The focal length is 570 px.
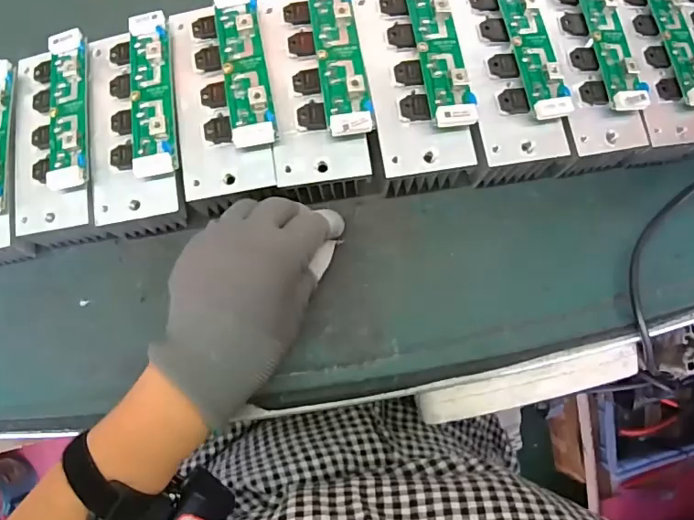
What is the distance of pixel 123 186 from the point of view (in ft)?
1.06

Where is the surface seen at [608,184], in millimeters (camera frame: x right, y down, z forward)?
(187, -51, 370)

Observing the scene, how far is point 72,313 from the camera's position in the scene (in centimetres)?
36.2

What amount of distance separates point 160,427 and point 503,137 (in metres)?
0.26

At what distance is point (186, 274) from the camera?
0.971ft

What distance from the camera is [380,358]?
35.6 centimetres

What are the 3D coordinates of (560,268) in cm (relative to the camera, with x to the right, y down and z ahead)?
(14.4, 0.7, 36.2)

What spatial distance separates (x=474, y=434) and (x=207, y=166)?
34.5cm

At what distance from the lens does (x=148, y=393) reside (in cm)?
28.6

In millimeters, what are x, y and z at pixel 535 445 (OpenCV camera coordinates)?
(385, 378, 1059)

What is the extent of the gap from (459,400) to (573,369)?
93 mm

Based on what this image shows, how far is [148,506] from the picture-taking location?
0.935 feet

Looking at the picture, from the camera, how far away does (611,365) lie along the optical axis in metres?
0.40

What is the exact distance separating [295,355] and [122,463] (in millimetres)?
131

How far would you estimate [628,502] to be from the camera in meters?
0.73

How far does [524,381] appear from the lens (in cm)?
40.4

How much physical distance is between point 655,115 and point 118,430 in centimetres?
38.1
